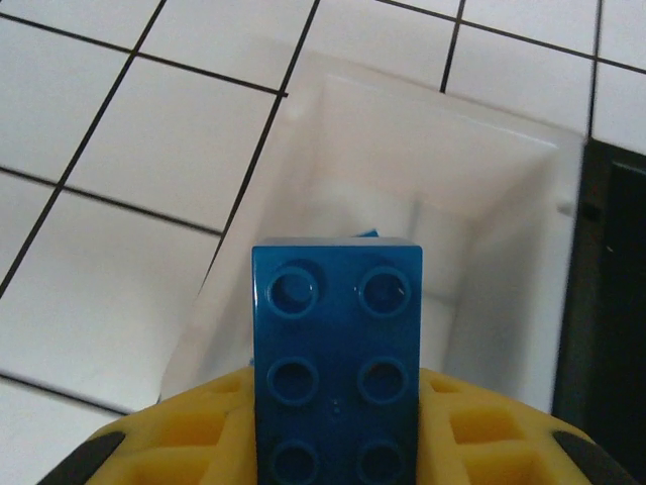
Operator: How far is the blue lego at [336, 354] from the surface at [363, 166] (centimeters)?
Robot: 14.9 cm
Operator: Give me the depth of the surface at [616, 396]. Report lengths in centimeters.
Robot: 20.4 cm
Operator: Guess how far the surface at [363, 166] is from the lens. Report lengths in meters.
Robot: 0.208 m
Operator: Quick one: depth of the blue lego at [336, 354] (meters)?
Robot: 0.075 m
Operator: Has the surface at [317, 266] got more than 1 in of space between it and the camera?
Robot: yes
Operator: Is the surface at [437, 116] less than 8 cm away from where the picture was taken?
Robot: no
